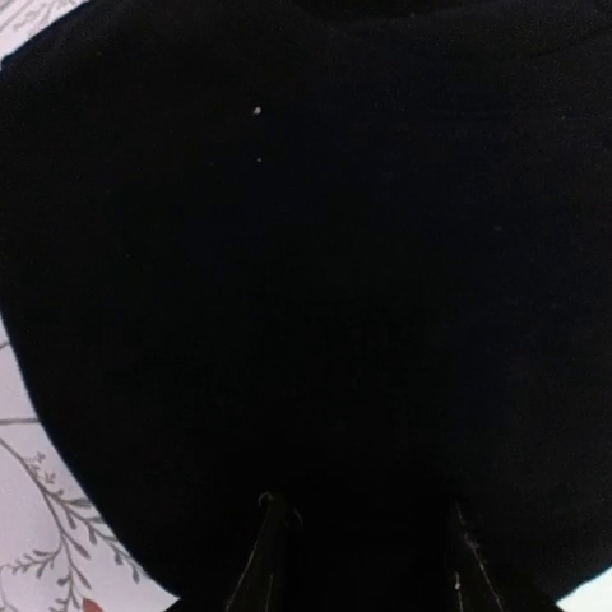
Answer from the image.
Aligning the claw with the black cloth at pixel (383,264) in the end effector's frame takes zero centimetres right and five centimetres up.
